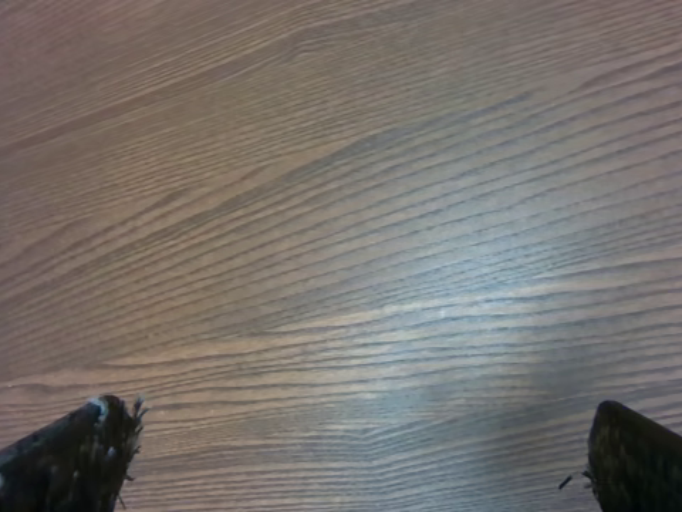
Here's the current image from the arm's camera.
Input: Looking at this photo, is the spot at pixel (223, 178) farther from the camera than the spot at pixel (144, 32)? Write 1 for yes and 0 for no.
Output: 0
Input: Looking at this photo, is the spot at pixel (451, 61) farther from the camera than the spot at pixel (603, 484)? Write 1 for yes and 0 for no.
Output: 1
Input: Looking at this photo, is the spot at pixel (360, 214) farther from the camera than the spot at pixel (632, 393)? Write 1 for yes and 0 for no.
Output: 1
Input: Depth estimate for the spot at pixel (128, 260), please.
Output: 36.9 cm
